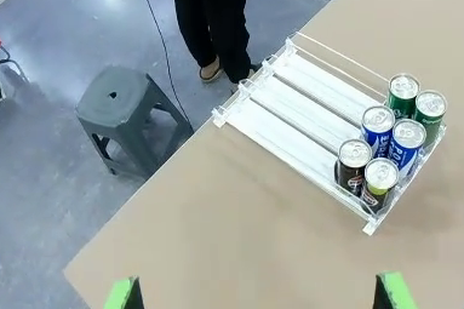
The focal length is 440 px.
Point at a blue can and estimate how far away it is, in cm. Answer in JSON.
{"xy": [377, 122], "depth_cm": 65.6}
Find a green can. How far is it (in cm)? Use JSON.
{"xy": [431, 102], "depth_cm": 65.8}
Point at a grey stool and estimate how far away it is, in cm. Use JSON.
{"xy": [114, 108], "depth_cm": 153.3}
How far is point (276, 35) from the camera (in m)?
2.154
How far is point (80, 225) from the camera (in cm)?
178.0
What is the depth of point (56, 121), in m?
2.090
